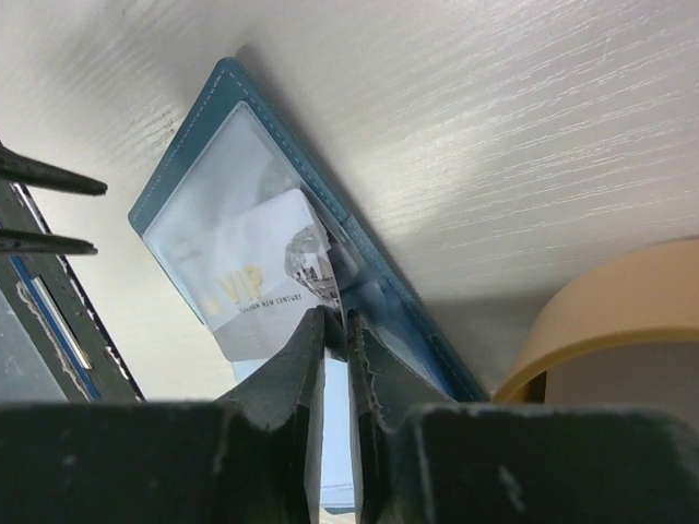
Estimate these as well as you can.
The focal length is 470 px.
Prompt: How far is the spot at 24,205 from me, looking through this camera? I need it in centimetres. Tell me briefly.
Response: Looking through the camera, the spot at 24,205 is about 26.7 centimetres away.

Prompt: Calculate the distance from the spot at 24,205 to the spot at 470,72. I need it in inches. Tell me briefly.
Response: The distance of the spot at 24,205 from the spot at 470,72 is about 10.5 inches.

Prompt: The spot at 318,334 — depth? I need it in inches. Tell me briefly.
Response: The distance between the lens and the spot at 318,334 is 4.6 inches.

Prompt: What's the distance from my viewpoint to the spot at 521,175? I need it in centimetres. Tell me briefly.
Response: In camera coordinates, the spot at 521,175 has a depth of 11.0 centimetres.

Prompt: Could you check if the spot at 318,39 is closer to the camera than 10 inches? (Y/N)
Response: Y

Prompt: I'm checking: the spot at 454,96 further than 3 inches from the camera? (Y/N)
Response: Y

